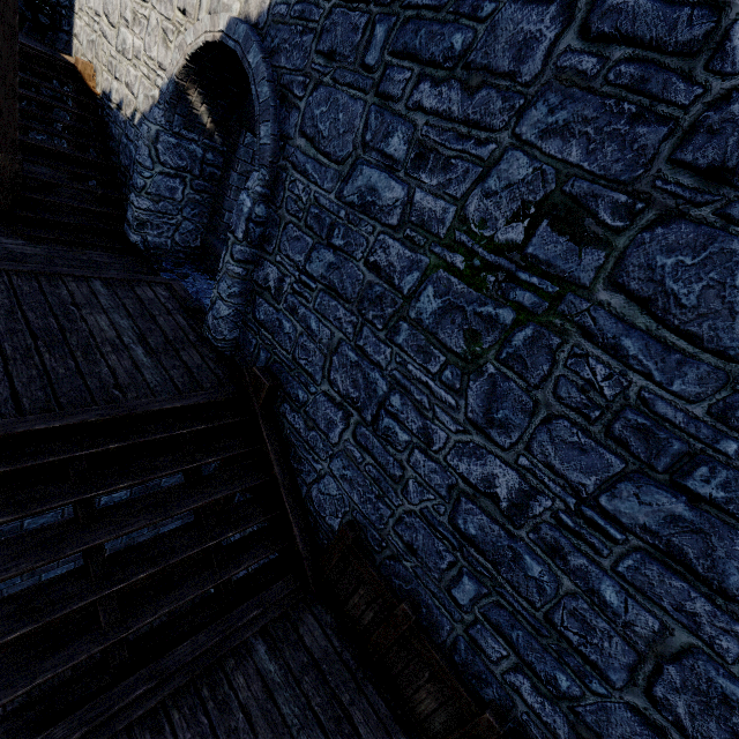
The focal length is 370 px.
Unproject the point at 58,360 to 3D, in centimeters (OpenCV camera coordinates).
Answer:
(-337, -9, 400)

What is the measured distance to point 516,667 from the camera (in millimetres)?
3045

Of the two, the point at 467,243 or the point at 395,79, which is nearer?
the point at 467,243

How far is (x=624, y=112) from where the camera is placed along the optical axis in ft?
7.46

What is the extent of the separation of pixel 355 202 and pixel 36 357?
3.73m

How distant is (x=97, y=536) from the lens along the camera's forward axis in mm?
3246

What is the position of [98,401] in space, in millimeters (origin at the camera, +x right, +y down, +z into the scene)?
(-2791, 327, 3809)

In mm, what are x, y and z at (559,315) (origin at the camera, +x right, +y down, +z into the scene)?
(1338, -378, 2604)

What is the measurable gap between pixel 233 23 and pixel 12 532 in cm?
658

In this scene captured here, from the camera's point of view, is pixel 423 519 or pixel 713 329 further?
pixel 423 519

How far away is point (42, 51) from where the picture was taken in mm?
7145

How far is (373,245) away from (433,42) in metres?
1.64

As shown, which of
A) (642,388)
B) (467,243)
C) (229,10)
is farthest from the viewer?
(229,10)

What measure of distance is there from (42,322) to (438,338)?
181 inches

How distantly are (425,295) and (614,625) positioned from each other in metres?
2.80

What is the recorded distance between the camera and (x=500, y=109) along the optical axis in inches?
107

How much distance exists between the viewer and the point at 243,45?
4.42 meters

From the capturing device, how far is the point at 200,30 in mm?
4973

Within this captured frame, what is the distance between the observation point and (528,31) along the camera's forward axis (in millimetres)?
2568

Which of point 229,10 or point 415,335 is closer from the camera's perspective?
point 415,335

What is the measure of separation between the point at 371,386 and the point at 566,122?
2583 mm

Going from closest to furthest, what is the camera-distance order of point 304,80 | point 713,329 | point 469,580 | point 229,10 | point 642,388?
point 713,329 → point 642,388 → point 469,580 → point 304,80 → point 229,10

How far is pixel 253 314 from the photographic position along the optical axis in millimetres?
4961
